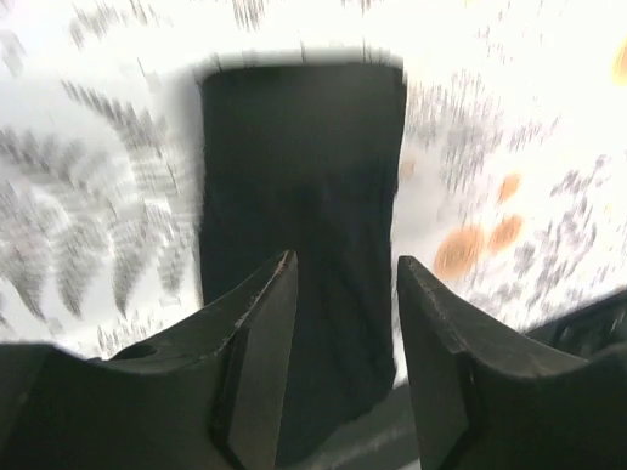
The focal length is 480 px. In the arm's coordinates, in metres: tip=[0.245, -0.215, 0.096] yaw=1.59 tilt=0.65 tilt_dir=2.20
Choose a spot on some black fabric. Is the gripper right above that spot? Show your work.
Black fabric: at (295, 171)
Where the gripper would land: (270, 189)
Error right in the image ≈ 0.010 m
Error up in the image ≈ 0.006 m
Image right, in the arm's axes = (cos(yaw), sin(yaw)) = (cos(1.59), sin(1.59)) = (-0.019, 1.000)
Image up, in the arm's axes = (-sin(yaw), cos(yaw)) = (-1.000, -0.019)
Move = error right · image right + error up · image up = 0.010 · (-0.019, 1.000) + 0.006 · (-1.000, -0.019) = (-0.006, 0.010) m
Goal = tip + move = (0.245, -0.215) + (-0.006, 0.010) = (0.239, -0.205) m
Distance to move = √((-0.006)² + 0.010²) = 0.012 m
Lined up (within 0.02 m)? 0.012 < 0.02, so yes
